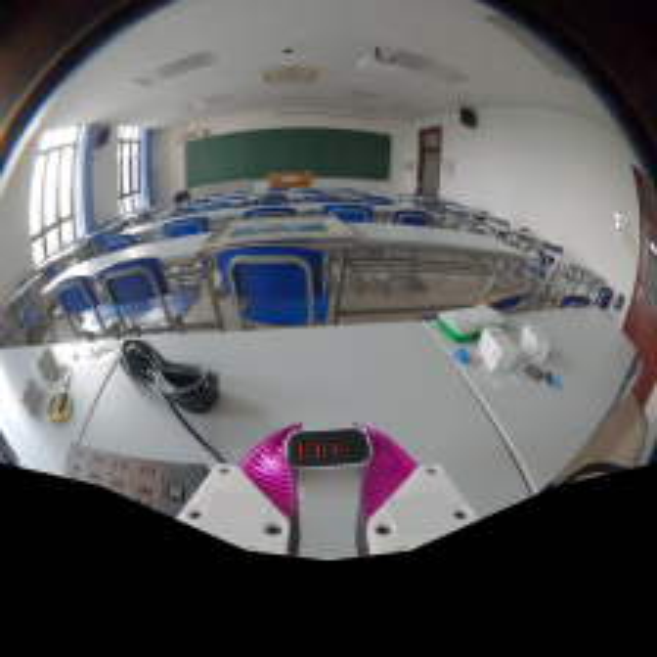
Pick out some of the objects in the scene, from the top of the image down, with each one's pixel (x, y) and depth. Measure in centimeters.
1. green chalkboard: [256, 153]; 508.5 cm
2. wooden podium: [277, 180]; 461.7 cm
3. blue chair: [341, 212]; 171.3 cm
4. blue chair: [409, 215]; 179.0 cm
5. blue chair: [197, 224]; 159.7 cm
6. blue chair: [268, 285]; 87.7 cm
7. blue chair: [142, 285]; 85.7 cm
8. blue chair: [511, 300]; 57.0 cm
9. white box: [532, 341]; 38.4 cm
10. white box: [494, 344]; 37.1 cm
11. coiled black cable: [180, 385]; 29.7 cm

